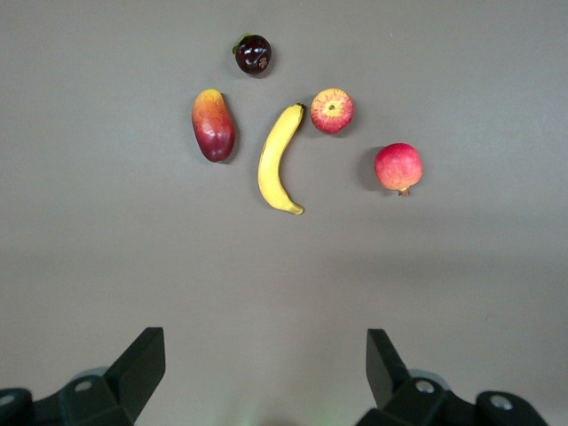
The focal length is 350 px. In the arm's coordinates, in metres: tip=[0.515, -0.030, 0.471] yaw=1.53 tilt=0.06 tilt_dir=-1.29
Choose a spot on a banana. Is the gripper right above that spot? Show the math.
Banana: at (272, 191)
Where the gripper would land: (296, 222)
Error right in the image: about -0.040 m
Error up in the image: about 0.059 m
Image right, in the arm's axes = (cos(yaw), sin(yaw)) = (cos(1.53), sin(1.53)) = (0.041, 0.999)
Image up, in the arm's axes = (-sin(yaw), cos(yaw)) = (-0.999, 0.041)
Move = error right * image right + error up * image up = -0.040 * (0.041, 0.999) + 0.059 * (-0.999, 0.041) = (-0.061, -0.038) m
Goal = tip + move = (0.515, -0.030) + (-0.061, -0.038) = (0.454, -0.068) m
Length of the move = sqrt((-0.061)^2 + (-0.038)^2) = 0.072 m
Lined up (within 0.02 m)? 0.072 >= 0.02, so no
